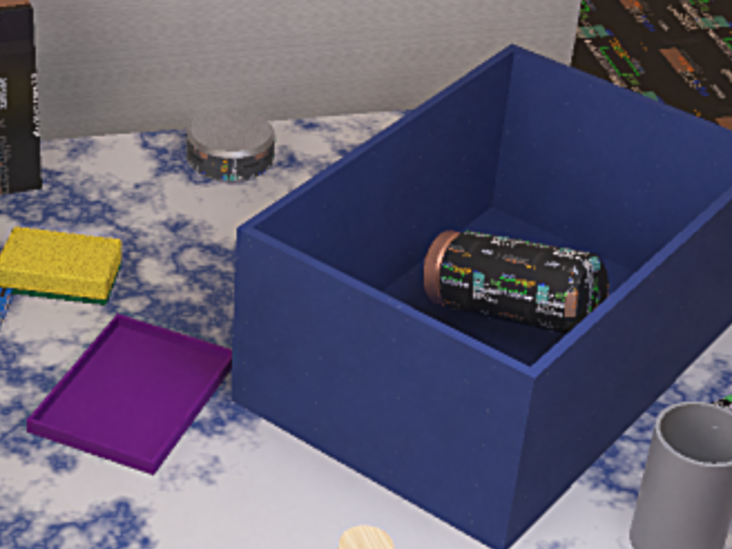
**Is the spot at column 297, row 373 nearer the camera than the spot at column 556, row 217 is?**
yes

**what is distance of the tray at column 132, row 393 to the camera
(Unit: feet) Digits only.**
4.4

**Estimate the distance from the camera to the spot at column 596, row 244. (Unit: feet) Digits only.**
5.1

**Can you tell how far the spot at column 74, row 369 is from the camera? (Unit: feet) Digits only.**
4.5

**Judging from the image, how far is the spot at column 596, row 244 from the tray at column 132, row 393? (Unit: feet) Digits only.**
1.5

